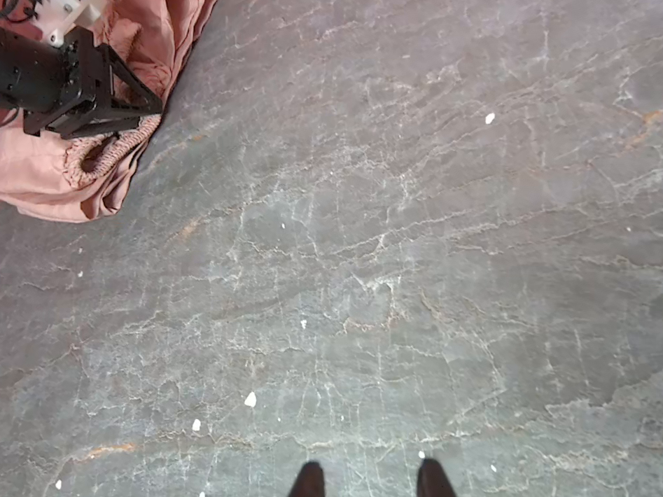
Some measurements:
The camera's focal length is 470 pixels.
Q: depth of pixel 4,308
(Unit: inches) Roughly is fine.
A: 22
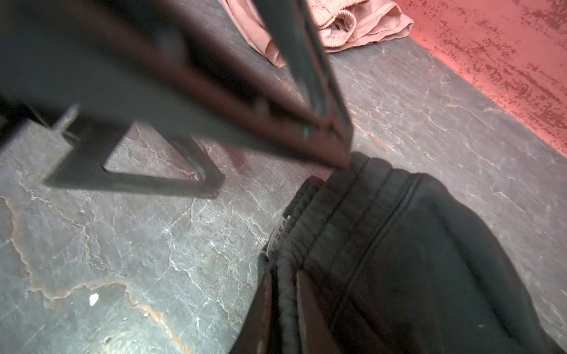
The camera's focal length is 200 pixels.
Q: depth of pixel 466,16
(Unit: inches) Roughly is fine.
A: 13
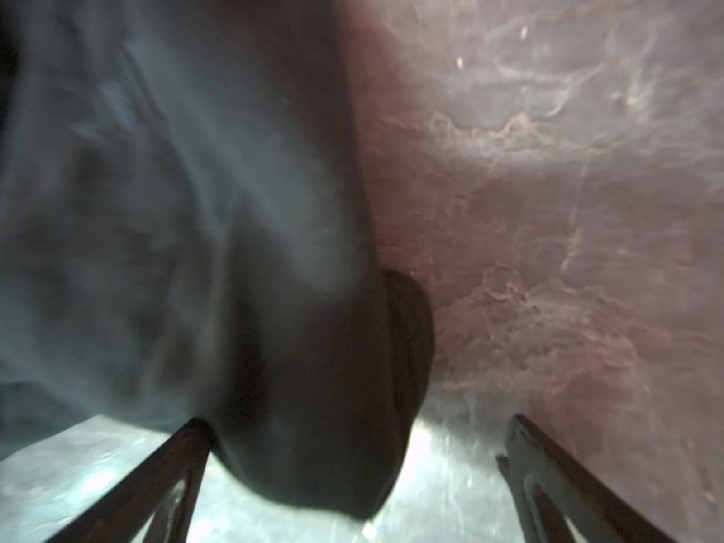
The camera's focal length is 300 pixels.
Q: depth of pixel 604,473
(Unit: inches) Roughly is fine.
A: 4
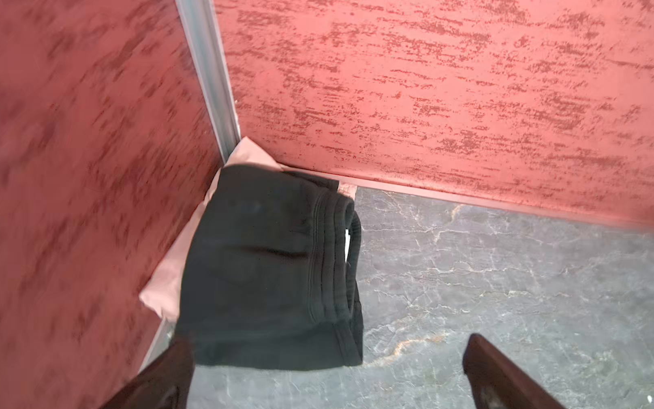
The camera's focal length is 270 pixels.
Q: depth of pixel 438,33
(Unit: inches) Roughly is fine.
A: 14
